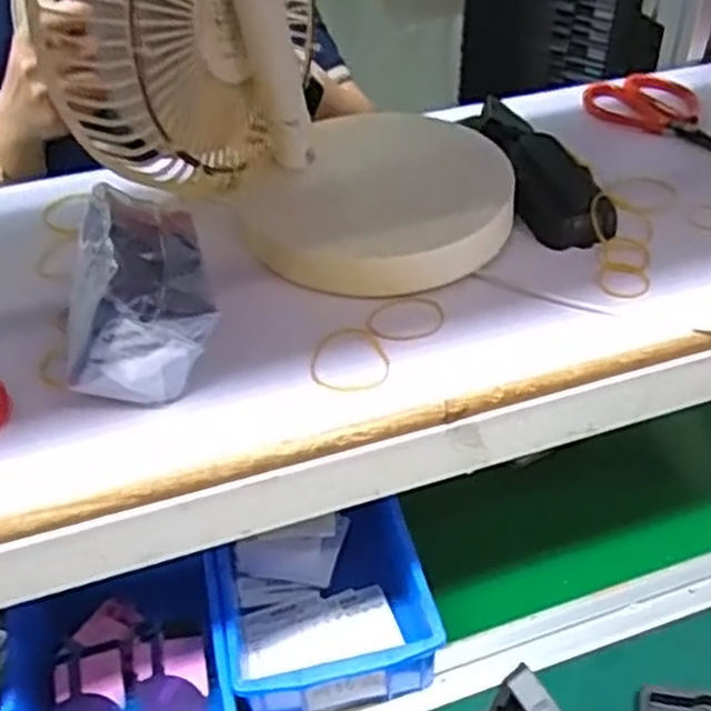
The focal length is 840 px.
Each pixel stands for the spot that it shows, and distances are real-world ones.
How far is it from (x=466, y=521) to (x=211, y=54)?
37.3cm

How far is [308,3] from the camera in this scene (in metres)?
0.575

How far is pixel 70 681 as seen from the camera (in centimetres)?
52.8

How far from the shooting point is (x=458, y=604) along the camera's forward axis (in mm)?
595

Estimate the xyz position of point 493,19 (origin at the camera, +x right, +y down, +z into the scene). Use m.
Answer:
(0.176, -0.404, 1.120)

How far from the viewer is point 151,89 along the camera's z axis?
1.582ft

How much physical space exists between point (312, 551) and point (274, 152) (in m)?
0.258

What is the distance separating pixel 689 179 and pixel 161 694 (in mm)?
486

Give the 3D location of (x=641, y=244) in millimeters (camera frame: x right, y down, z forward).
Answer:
(174, -65, 514)

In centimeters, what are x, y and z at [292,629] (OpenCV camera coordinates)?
(-4.4, 18.9, 56.0)

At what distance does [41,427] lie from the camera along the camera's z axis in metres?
0.424

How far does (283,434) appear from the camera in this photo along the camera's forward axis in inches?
16.33

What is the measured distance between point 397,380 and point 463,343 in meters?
0.045

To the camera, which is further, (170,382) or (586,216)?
(586,216)

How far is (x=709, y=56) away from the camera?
28.61 inches

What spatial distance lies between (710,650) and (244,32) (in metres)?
0.482

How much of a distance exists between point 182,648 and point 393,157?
13.52 inches

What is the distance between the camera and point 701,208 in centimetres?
54.8

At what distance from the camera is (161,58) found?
19.14 inches

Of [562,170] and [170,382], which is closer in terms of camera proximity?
[170,382]
